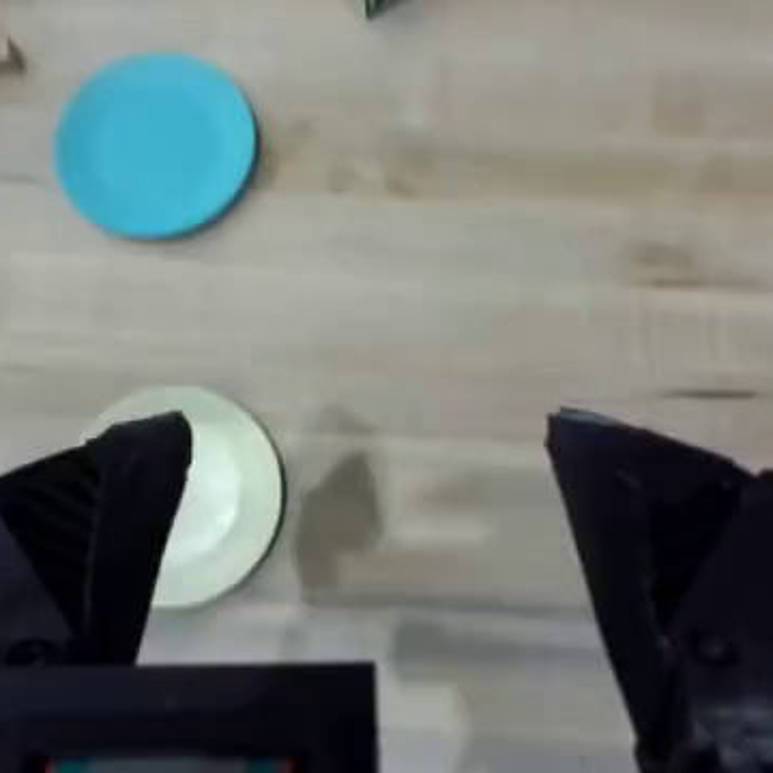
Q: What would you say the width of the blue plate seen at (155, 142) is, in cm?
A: The blue plate seen at (155, 142): about 11.4 cm.
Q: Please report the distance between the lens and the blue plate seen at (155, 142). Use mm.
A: The camera is 448 mm from the blue plate seen at (155, 142).
